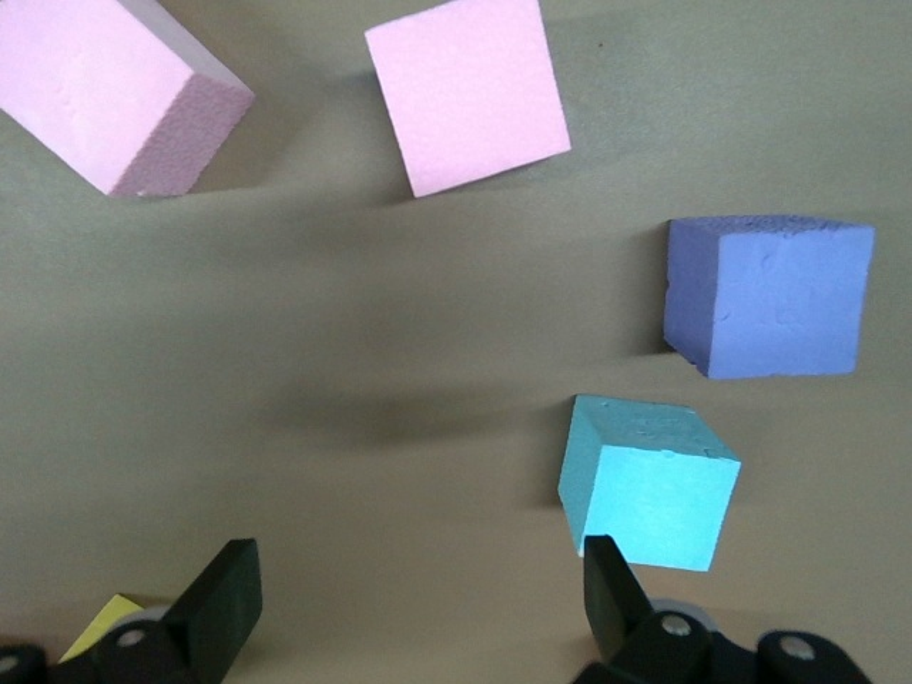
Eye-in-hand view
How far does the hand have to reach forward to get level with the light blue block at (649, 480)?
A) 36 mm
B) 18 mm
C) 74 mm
C
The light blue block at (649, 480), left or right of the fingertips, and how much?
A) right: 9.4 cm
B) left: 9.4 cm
A
